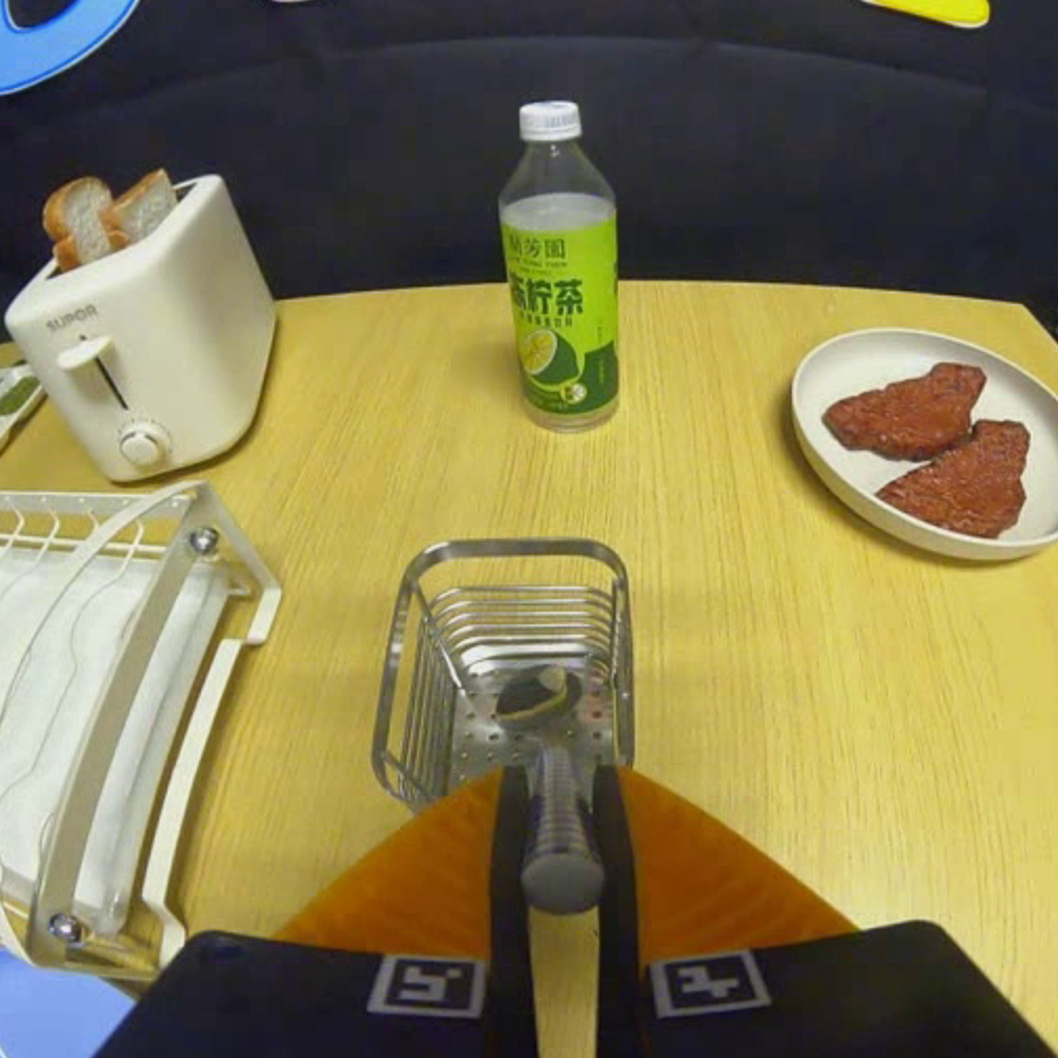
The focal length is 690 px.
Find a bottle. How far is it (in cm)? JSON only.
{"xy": [556, 208], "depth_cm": 30.7}
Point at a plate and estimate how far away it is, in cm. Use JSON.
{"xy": [862, 359], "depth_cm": 42.1}
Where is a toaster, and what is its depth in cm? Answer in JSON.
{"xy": [137, 327], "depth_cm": 31.9}
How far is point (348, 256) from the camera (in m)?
0.593
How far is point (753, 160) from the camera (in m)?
0.525
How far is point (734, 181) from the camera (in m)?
0.543
